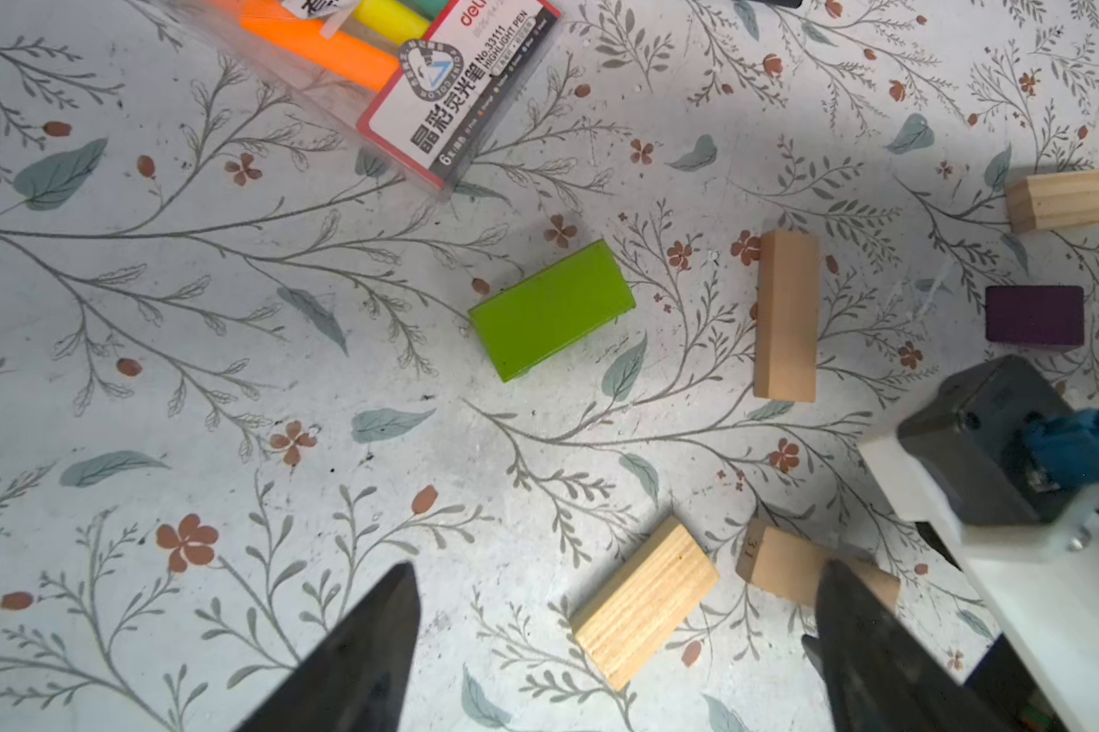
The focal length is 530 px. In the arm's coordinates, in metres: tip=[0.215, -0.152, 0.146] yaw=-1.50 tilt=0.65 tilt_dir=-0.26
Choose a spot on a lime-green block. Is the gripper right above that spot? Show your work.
Lime-green block: pixel (571, 299)
Spot straight below the gripper: (534, 471)
Offset right in the image ≈ 0.011 m
Offset up in the image ≈ 0.065 m
Image right, in the arm's axes = (cos(yaw), sin(yaw)) = (cos(-1.50), sin(-1.50)) = (0.071, -0.997)
Image up, in the arm's axes = (-sin(yaw), cos(yaw)) = (0.997, 0.071)
Move = offset right * image right + offset up * image up = 0.011 * (0.071, -0.997) + 0.065 * (0.997, 0.071) = (0.066, -0.006) m
Target = tip + move = (0.215, -0.152) + (0.066, -0.006) = (0.281, -0.158) m
Length of the move = sqrt(0.066^2 + (-0.006)^2) = 0.066 m
Lined up (within 0.02 m)? 0.066 >= 0.02, so no
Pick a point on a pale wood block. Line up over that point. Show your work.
Pale wood block: pixel (654, 590)
Spot straight below the gripper: (534, 471)
Offset right in the image ≈ 0.049 m
Offset up in the image ≈ -0.046 m
Image right, in the arm's axes = (cos(yaw), sin(yaw)) = (cos(-1.50), sin(-1.50)) = (0.071, -0.997)
Image up, in the arm's axes = (-sin(yaw), cos(yaw)) = (0.997, 0.071)
Move = offset right * image right + offset up * image up = 0.049 * (0.071, -0.997) + (-0.046) * (0.997, 0.071) = (-0.042, -0.052) m
Target = tip + move = (0.215, -0.152) + (-0.042, -0.052) = (0.173, -0.204) m
Length of the move = sqrt((-0.042)^2 + (-0.052)^2) = 0.067 m
Lined up to begin with (within 0.02 m)? 0.067 >= 0.02, so no
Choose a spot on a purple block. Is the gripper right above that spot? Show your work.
Purple block: pixel (1033, 315)
Spot straight below the gripper: (534, 471)
Offset right in the image ≈ 0.262 m
Offset up in the image ≈ 0.066 m
Image right, in the arm's axes = (cos(yaw), sin(yaw)) = (cos(-1.50), sin(-1.50)) = (0.071, -0.997)
Image up, in the arm's axes = (-sin(yaw), cos(yaw)) = (0.997, 0.071)
Move = offset right * image right + offset up * image up = 0.262 * (0.071, -0.997) + 0.066 * (0.997, 0.071) = (0.084, -0.257) m
Target = tip + move = (0.215, -0.152) + (0.084, -0.257) = (0.299, -0.409) m
Length of the move = sqrt(0.084^2 + (-0.257)^2) = 0.270 m
Lined up (within 0.02 m)? 0.270 >= 0.02, so no
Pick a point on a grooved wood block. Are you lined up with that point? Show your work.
Grooved wood block: pixel (1054, 201)
Spot straight below the gripper: (534, 471)
Offset right in the image ≈ 0.287 m
Offset up in the image ≈ 0.125 m
Image right, in the arm's axes = (cos(yaw), sin(yaw)) = (cos(-1.50), sin(-1.50)) = (0.071, -0.997)
Image up, in the arm's axes = (-sin(yaw), cos(yaw)) = (0.997, 0.071)
Move = offset right * image right + offset up * image up = 0.287 * (0.071, -0.997) + 0.125 * (0.997, 0.071) = (0.145, -0.277) m
Target = tip + move = (0.215, -0.152) + (0.145, -0.277) = (0.360, -0.429) m
Length of the move = sqrt(0.145^2 + (-0.277)^2) = 0.313 m
Lined up (within 0.02 m)? 0.313 >= 0.02, so no
